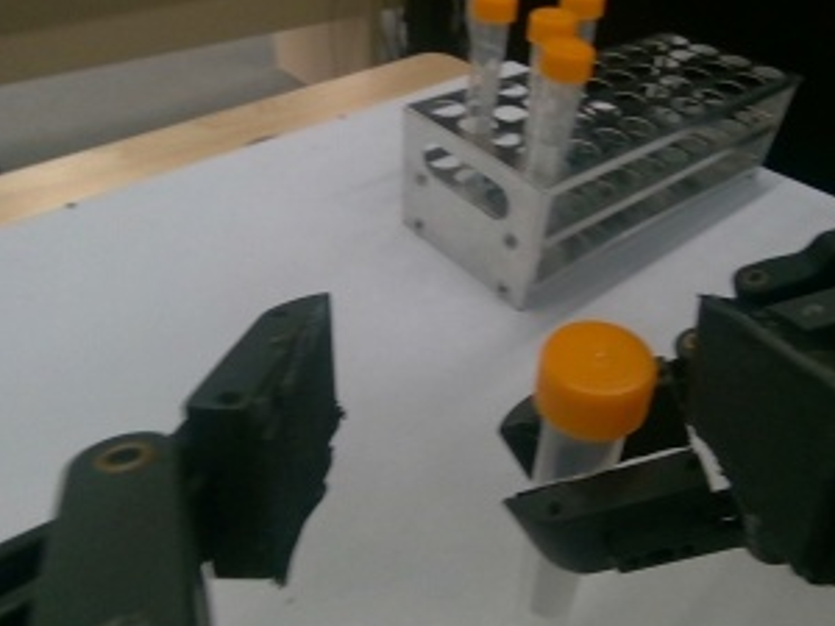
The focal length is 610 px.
Suppose the sample tube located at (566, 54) doesn't move. Would the orange cap located at (597, 371) have to travel farther from the camera or closer to the camera to reach it?
farther

Is the sample tube less than 1 centimetre wide from edge to edge? Yes or no?
no

Is the width of the orange cap located at (597, 371) greater than 4.6 centimetres? Yes or no?
no

Which way does the sample tube need to move, left or right, to be horizontally centred in the photo?
left

Picture-wise, does getting the sample tube to the orange cap located at (597, 371) require moving it down or up?
down

Toward which side of the image, left or right, must the orange cap located at (597, 371) move to be horizontally centred?
left

